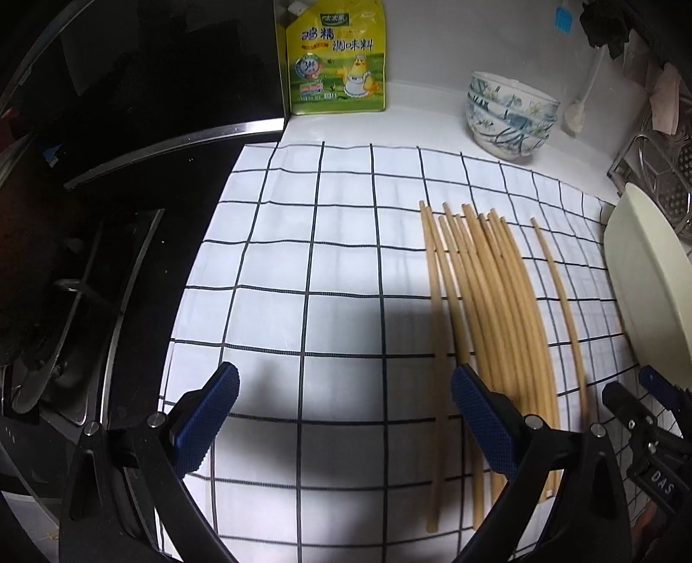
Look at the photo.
(1) between the point at x=221, y=132 and the point at x=479, y=240 which is further from camera
Solution: That's the point at x=221, y=132.
(2) How far does the point at x=418, y=258 lie from the point of view of this shot in cm?
Solution: The depth is 18.3 cm.
(3) Please tell me whether the point at x=386, y=134 or the white checked cloth @ x=303, y=269 is farther from the camera.
Solution: The point at x=386, y=134 is further away.
